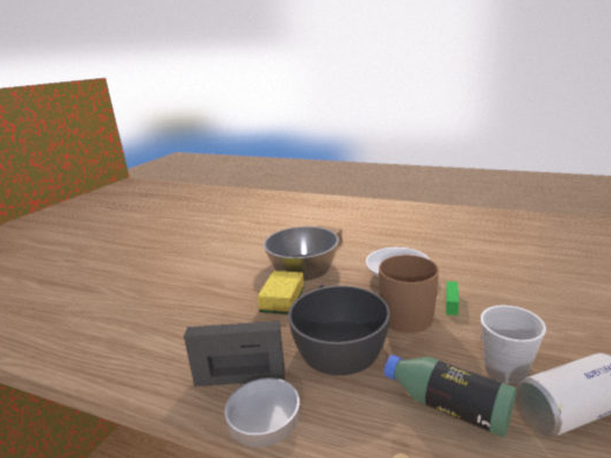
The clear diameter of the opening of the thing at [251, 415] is 9 centimeters.
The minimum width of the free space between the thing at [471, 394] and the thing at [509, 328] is 4 centimeters.
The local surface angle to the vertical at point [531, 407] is 0 deg.
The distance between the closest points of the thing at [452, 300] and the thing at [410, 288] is 2 centimeters.
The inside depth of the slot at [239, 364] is 2 centimeters.
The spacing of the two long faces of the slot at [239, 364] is 4 centimeters.
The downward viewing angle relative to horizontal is 23 deg.
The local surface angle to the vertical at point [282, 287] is 90 deg.
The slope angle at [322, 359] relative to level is 77 deg.
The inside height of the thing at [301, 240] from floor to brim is 6 centimeters.
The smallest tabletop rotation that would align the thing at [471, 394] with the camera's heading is 52 deg.
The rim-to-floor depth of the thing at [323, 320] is 6 centimeters.
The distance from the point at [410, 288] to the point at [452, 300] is 11 centimeters.
